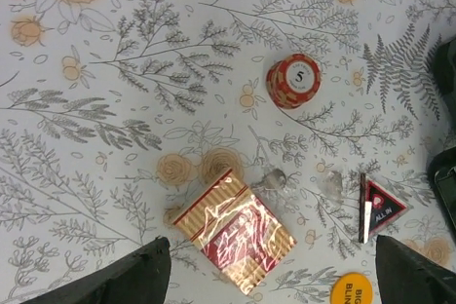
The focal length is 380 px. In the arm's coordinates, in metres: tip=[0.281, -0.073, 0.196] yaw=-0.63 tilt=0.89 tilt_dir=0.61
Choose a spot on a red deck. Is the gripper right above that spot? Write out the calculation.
Red deck: pixel (235, 231)
Where the gripper would land: (195, 216)
Offset right in the picture: about 0.033 m
Offset up in the picture: about -0.013 m
Picture right, in the arm's axes = (cos(yaw), sin(yaw)) = (cos(-0.63), sin(-0.63)) = (0.808, -0.589)
Picture up, in the arm's axes = (-sin(yaw), cos(yaw)) = (0.589, 0.808)
Move = offset right * picture right + offset up * picture up = 0.033 * (0.808, -0.589) + (-0.013) * (0.589, 0.808) = (0.019, -0.030) m
Target = tip + move = (0.281, -0.073) + (0.019, -0.030) = (0.300, -0.103) m
Length of the move = sqrt(0.019^2 + (-0.030)^2) = 0.036 m
Lined up (within 0.02 m)? 0.036 >= 0.02, so no
